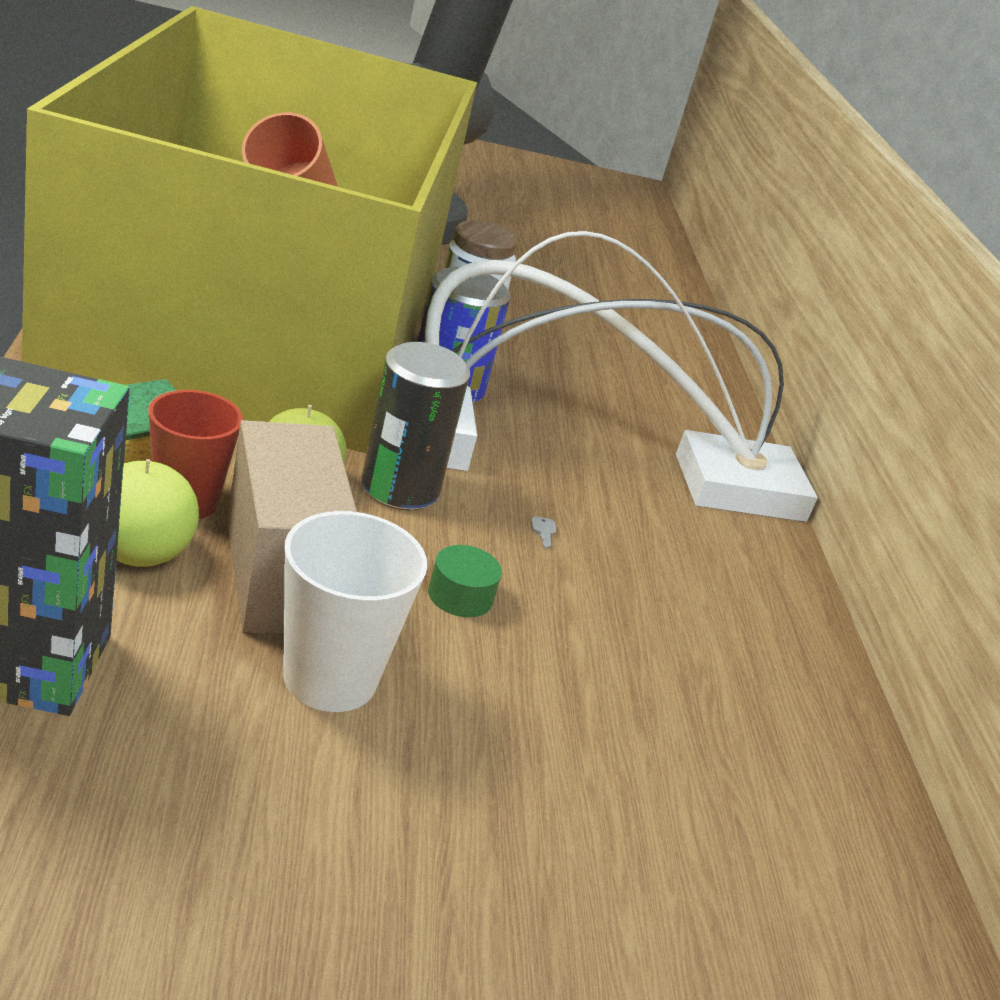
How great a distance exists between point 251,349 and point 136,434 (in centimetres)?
12.8

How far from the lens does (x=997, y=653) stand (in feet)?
2.594

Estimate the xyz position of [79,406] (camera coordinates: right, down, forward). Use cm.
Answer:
(-22.6, -5.0, 65.2)

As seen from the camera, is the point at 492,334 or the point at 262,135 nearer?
the point at 492,334

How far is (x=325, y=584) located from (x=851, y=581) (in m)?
0.463

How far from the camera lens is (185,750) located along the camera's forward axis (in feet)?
2.362

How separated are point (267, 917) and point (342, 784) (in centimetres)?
10.4

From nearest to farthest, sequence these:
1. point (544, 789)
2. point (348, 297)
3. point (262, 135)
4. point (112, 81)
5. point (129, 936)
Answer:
point (129, 936) → point (544, 789) → point (348, 297) → point (112, 81) → point (262, 135)

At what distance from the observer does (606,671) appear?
871 mm

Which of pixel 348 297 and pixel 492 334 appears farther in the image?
pixel 492 334

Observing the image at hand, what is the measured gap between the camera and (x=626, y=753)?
2.644 ft

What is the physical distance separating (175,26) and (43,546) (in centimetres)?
71.9

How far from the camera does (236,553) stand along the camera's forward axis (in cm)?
85.6

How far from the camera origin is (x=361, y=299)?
95.8 cm

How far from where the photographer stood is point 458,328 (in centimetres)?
108.9

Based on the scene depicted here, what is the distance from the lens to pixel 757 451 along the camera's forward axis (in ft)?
3.647

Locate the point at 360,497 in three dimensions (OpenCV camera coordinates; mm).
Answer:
(-112, -2, 978)
